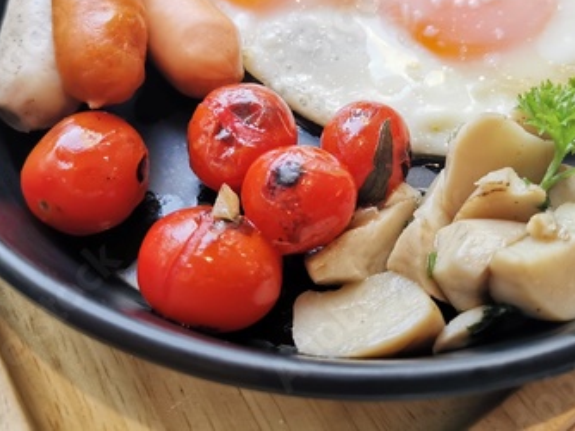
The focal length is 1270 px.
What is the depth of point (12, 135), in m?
0.33
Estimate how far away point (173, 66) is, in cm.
34.0
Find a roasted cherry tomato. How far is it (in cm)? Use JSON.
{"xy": [209, 269], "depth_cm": 27.8}
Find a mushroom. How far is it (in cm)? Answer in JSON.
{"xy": [460, 185], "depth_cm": 29.8}
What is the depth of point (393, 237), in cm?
30.0
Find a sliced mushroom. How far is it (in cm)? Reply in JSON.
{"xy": [367, 319], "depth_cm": 28.3}
